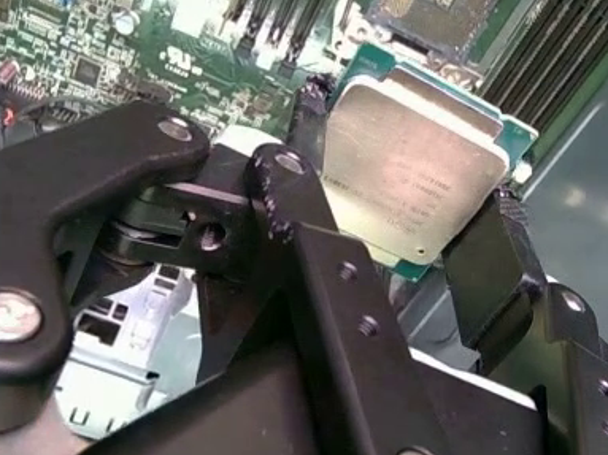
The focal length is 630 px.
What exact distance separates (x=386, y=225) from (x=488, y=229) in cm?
2.5

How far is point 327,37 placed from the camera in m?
0.284

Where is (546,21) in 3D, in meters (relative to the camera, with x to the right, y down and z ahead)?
(0.108, -0.092, 0.269)

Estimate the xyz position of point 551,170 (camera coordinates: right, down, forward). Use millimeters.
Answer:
(125, -29, 306)

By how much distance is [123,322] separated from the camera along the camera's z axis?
325mm

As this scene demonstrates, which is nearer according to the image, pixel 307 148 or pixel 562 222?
pixel 307 148

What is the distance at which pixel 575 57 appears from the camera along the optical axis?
27.7 cm

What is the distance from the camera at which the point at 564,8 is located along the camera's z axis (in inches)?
10.46

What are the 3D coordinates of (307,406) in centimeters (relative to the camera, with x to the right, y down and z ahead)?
(0.0, 2.1, 7.3)

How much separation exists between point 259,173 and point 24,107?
24.8cm

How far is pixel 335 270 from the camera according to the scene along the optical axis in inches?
3.39

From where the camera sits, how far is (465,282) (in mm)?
145

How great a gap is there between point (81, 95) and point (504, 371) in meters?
0.263

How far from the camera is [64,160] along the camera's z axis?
88 millimetres

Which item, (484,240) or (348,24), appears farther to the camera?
(348,24)

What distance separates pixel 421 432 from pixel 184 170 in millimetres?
57

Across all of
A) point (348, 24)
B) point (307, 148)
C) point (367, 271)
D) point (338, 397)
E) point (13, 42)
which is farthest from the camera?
point (13, 42)

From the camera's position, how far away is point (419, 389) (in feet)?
0.240

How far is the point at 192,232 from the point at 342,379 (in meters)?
0.047

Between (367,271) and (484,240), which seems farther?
(484,240)

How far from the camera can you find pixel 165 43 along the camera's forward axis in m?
0.294

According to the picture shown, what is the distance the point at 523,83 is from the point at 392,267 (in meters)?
0.167

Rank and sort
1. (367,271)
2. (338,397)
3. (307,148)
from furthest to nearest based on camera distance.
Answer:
(307,148) > (367,271) > (338,397)
